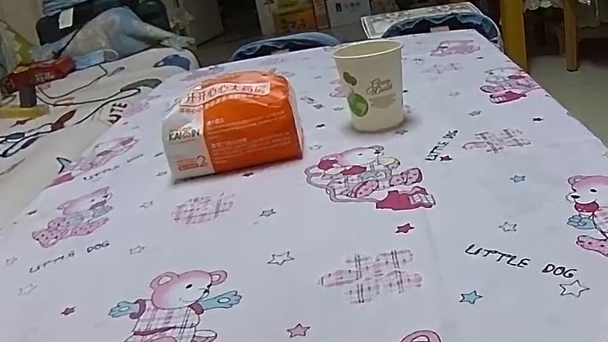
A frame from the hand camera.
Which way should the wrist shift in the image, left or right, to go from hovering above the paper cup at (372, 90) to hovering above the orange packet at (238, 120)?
left
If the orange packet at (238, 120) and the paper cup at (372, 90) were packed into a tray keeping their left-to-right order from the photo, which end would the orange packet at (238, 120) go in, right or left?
left
